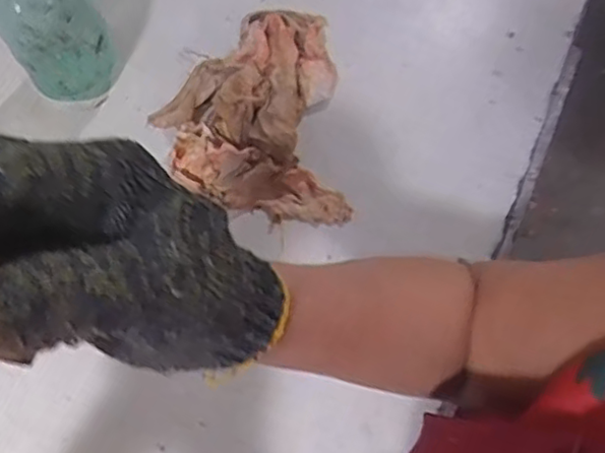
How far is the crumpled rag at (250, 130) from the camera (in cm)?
60.3
